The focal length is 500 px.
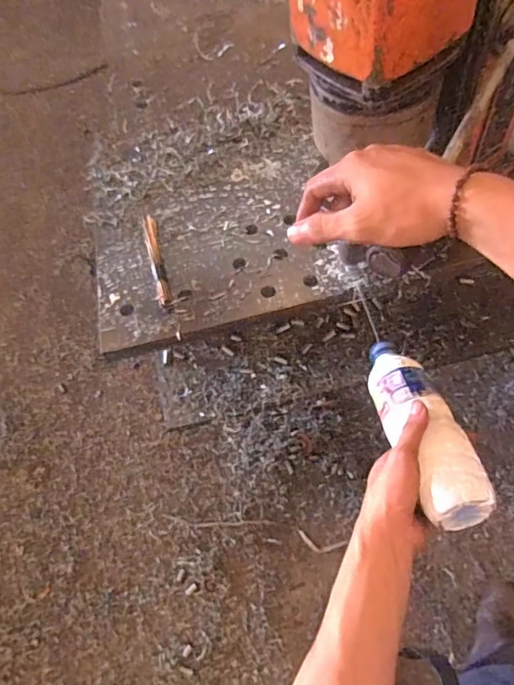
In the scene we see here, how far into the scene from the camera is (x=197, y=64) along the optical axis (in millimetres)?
1058

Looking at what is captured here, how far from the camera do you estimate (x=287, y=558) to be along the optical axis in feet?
4.189

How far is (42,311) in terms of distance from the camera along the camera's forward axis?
168.3cm

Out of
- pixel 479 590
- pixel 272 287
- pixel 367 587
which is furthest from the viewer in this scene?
pixel 479 590

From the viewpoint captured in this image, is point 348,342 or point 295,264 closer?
point 295,264

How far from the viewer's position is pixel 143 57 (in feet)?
3.553

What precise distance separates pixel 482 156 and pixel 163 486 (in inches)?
44.30

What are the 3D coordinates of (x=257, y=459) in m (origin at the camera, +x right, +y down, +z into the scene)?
(0.001, 0.327, 1.389)

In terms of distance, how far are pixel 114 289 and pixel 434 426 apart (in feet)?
1.830

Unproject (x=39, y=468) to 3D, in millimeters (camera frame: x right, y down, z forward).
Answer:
(-626, 362, 1422)

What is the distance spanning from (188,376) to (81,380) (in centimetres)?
59.2

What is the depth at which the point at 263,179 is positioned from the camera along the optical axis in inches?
35.75

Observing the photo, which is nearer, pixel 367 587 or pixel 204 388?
pixel 367 587

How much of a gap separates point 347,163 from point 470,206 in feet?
0.320

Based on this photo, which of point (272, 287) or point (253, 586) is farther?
point (253, 586)

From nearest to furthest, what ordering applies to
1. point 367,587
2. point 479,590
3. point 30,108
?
point 367,587 → point 479,590 → point 30,108

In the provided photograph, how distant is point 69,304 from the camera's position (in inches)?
66.76

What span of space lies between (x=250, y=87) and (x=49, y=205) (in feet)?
3.965

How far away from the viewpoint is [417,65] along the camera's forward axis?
0.441m

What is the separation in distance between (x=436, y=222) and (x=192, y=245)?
0.575 meters

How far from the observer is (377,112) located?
0.476 meters

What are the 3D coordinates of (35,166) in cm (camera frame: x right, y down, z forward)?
(-90.8, -72.3, 202.5)

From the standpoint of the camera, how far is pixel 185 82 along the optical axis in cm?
104.7
